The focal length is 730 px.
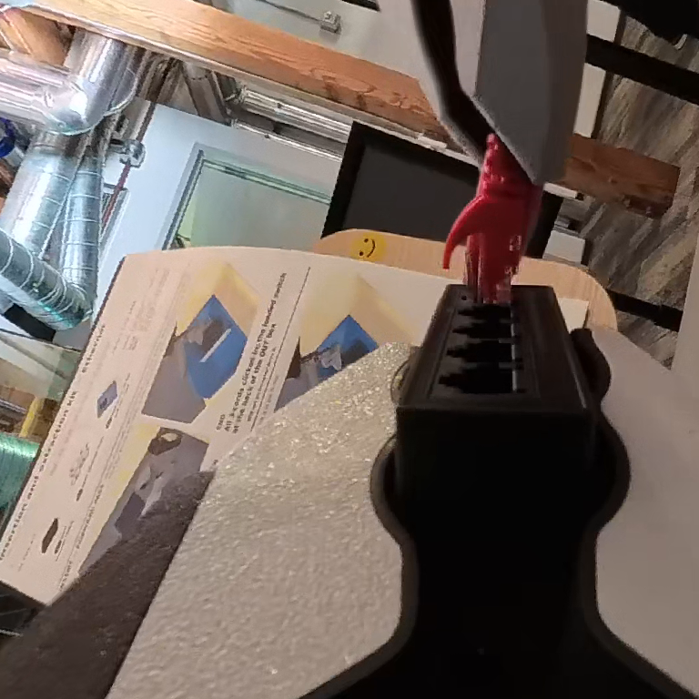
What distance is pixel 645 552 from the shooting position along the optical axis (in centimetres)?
7.5

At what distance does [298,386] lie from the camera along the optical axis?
0.512 m

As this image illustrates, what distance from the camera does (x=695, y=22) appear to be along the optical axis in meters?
2.366

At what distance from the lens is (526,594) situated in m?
0.090

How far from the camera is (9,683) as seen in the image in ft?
0.240

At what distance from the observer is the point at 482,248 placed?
137mm

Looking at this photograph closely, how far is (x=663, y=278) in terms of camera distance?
288.4cm
